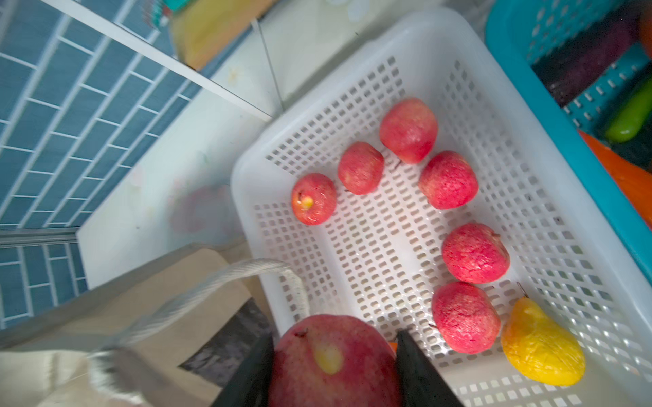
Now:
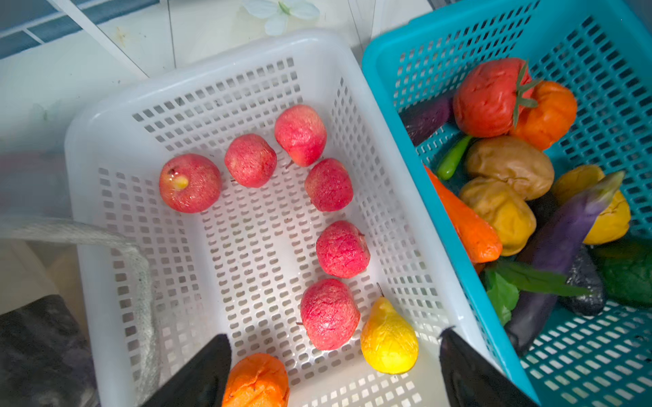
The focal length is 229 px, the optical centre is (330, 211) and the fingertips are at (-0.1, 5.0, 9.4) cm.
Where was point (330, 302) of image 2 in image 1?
[468, 314]
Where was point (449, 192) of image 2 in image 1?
[630, 164]
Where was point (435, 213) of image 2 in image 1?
[607, 205]
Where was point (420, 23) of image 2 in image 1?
out of view
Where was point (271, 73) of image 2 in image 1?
[372, 80]
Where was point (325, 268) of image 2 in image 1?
[454, 273]
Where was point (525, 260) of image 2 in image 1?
out of view
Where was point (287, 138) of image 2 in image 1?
[396, 143]
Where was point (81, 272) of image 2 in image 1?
[264, 289]
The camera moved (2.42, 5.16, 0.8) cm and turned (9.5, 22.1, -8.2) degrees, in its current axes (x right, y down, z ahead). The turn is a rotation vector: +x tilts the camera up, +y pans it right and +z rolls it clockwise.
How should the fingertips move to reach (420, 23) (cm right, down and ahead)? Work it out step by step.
Match in image 1: out of view, so can't triangulate
Depth ≈ 21.6 cm
Right of the camera ≈ 8.4 cm
Down from the camera ≈ -16.7 cm
From the fingertips = (right, down, depth) − fingertips = (8.4, -16.7, 21.6) − (-0.1, 5.0, 9.4) = (8.5, -21.7, 12.2) cm
If I closed now, would that point be between the fingertips? no
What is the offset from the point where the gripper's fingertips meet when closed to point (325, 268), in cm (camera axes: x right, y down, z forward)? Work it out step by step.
Match in image 1: (454, 273)
Lens distortion: small
With the camera's turn undone = (454, 273) rotated by (-9.5, -22.1, 8.2) degrees = (348, 317)
Disparity in y = 317 − 268 = 49 px
Pixels from centre = 317 − 211 = 106 px
Depth = (focal length × move down − pixels from centre × move ahead) ÷ disparity = (229 × 5.16 − 106 × 0.8) ÷ 49 = (1181.64 − 84.8) ÷ 49 = 1096.84 ÷ 49 = 22.4 cm
Right of the camera ≈ -0.5 cm
Down from the camera ≈ 5.2 cm
From the fingertips = (right, down, depth) − fingertips = (-0.5, 5.2, 22.4) − (-0.1, 5.0, 9.4) = (-0.4, 0.2, 13.0) cm
If I closed now, would that point be between the fingertips? no
